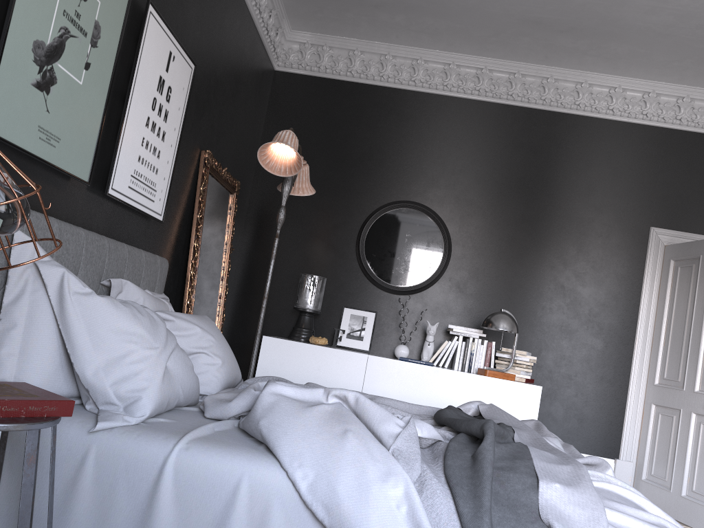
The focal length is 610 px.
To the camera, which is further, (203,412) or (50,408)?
(203,412)

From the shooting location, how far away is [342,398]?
242cm

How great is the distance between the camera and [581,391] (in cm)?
568

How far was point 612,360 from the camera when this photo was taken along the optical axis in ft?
18.7

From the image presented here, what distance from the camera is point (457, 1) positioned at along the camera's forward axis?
16.7ft

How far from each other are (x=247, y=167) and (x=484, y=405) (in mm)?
3408

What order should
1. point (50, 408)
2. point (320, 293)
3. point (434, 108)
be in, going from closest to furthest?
point (50, 408)
point (320, 293)
point (434, 108)

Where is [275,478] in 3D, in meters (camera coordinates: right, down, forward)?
(-0.25, 0.67, 2.00)

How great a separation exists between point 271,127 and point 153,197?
8.69ft

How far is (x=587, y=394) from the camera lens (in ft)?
18.6

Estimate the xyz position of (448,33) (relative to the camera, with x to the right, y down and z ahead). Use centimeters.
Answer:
(89, -224, 562)

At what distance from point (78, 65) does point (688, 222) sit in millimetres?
5393

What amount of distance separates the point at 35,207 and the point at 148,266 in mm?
936

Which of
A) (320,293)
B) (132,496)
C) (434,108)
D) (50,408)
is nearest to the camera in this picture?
(50,408)

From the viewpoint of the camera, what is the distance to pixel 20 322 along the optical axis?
7.26 ft

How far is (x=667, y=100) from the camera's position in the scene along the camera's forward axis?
5873 mm

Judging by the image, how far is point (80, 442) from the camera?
2051 mm

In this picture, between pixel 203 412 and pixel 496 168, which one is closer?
pixel 203 412

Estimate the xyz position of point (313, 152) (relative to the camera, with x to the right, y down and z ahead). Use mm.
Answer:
(-381, -1230, 6084)

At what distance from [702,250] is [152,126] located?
4591 mm

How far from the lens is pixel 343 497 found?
1.92m

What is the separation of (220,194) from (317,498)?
3.51 meters
